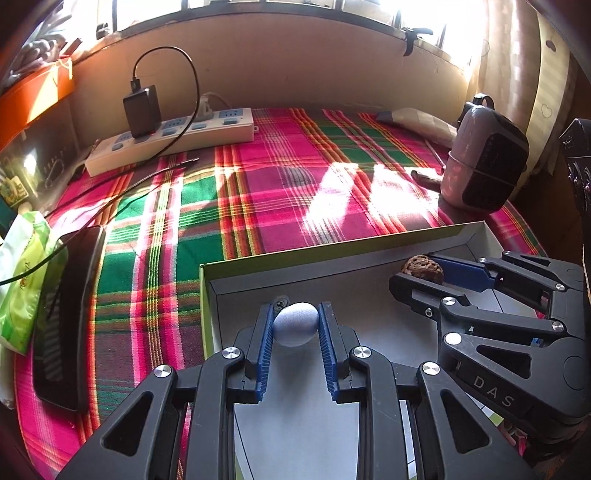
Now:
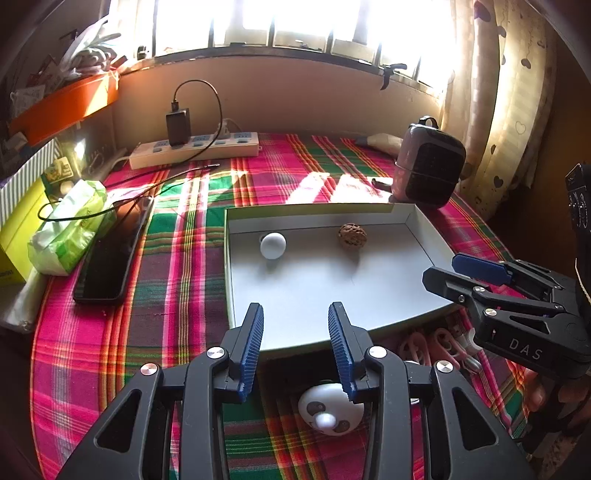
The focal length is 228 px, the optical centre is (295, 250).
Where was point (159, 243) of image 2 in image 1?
[113, 314]
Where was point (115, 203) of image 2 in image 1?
[61, 239]
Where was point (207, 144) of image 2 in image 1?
[180, 130]
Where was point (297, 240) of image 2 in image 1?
[331, 299]
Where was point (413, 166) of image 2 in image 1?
[476, 163]
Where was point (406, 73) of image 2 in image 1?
[430, 40]
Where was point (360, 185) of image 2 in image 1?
[400, 181]
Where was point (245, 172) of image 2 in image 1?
[235, 169]
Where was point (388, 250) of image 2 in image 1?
hidden
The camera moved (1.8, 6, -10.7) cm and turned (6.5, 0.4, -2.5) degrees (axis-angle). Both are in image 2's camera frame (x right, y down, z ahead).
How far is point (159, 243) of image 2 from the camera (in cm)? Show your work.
In image 1: (113, 314)
Lens distortion: too large to triangulate
Depth: about 22.1 cm
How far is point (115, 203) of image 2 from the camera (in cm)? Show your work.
In image 1: (61, 239)
Lens distortion: too large to triangulate
Depth: about 24.5 cm
